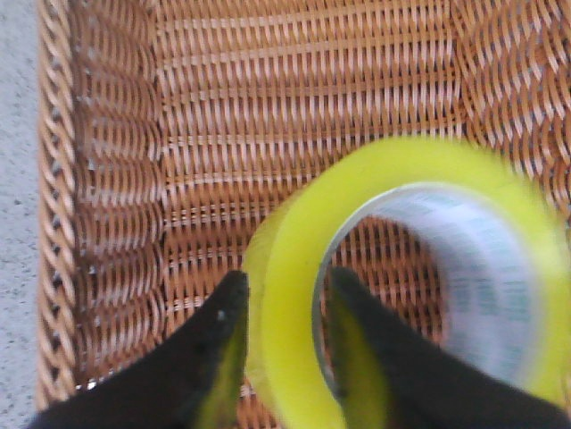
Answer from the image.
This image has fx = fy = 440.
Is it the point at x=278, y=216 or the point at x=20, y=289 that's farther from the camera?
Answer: The point at x=20, y=289
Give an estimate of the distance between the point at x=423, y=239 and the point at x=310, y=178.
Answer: Around 6.6 centimeters
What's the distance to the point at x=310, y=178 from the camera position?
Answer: Around 23.5 centimeters
